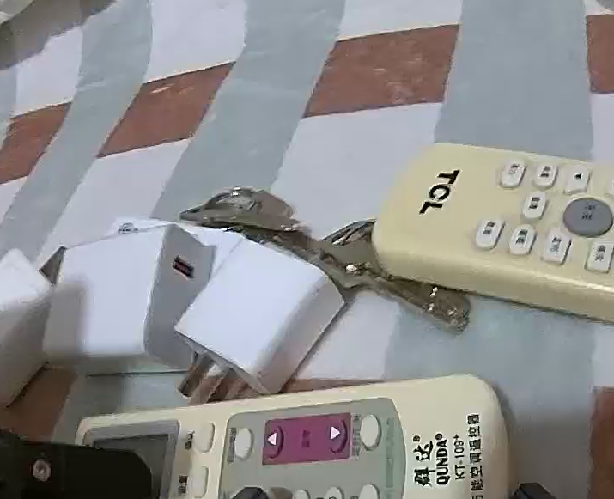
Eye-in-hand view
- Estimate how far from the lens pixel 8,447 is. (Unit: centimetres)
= 13.5
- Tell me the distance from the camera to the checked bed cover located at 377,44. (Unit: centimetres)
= 32.7
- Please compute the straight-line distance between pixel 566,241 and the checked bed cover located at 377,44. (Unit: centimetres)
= 18.6
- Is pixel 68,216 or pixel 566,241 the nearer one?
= pixel 566,241
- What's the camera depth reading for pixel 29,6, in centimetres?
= 42.6
